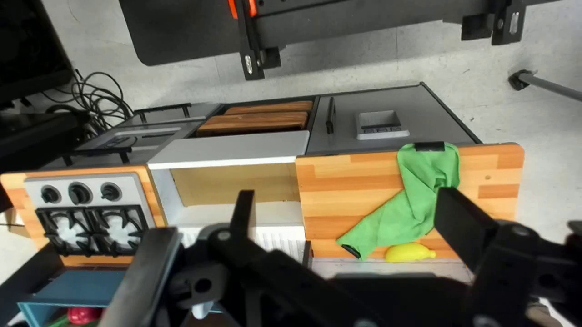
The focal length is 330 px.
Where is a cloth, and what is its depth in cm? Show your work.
Pixel: (395, 222)
Edge pixels: (371, 253), (448, 142)
Size in the image = sqrt((448 - 371)^2 + (253 - 142)^2) = 135 px
Physical size ≈ 27.2 cm
Distance = focal length * physical size / size in the image = 330 * 27.2 / 135 = 66.5 cm
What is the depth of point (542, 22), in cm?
102.3
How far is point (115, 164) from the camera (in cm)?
77.6
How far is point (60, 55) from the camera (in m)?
1.371
